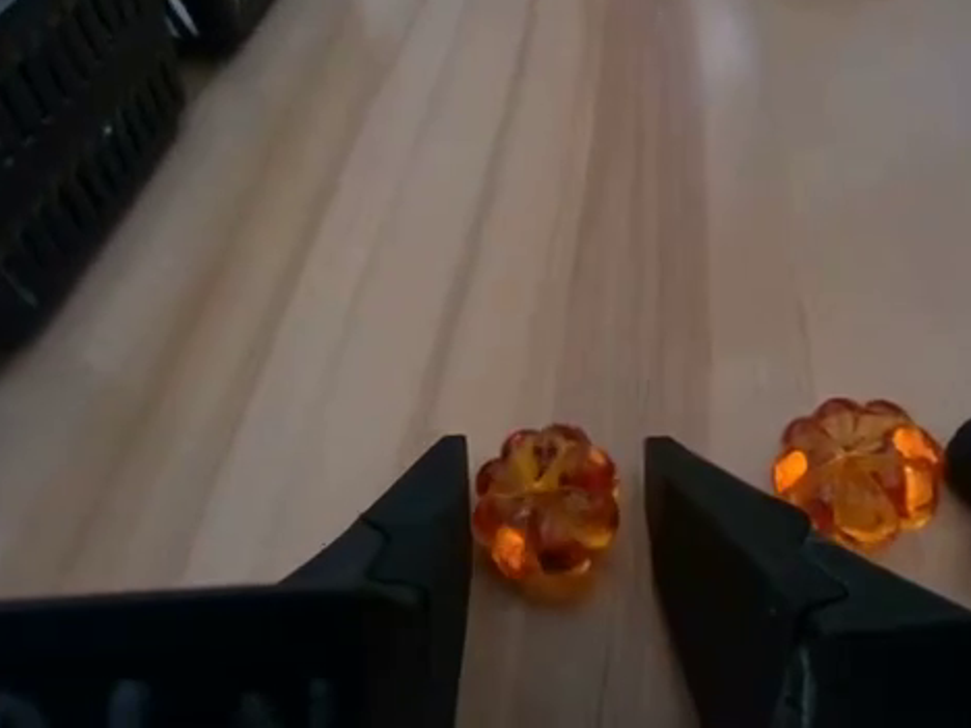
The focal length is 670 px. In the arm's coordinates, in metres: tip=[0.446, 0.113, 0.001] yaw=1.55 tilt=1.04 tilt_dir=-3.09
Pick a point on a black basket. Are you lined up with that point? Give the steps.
Black basket: at (23, 92)
Where the gripper would land, going straight down: (592, 478)
Error right in the picture ≈ -0.100 m
Error up in the picture ≈ 0.062 m
Picture right, in the arm's axes = (cos(yaw), sin(yaw)) = (cos(1.55), sin(1.55)) = (0.021, 1.000)
Picture up, in the arm's axes = (-sin(yaw), cos(yaw)) = (-1.000, 0.021)
Move = error right × picture right + error up × picture up = -0.100 × (0.021, 1.000) + 0.062 × (-1.000, 0.021) = (-0.064, -0.099) m
New position = tip + move = (0.446, 0.113) + (-0.064, -0.099) = (0.382, 0.014) m
Distance to move = √((-0.064)² + (-0.099)²) = 0.118 m
Lined up (within 0.02 m)? 0.118 ≥ 0.02, so no
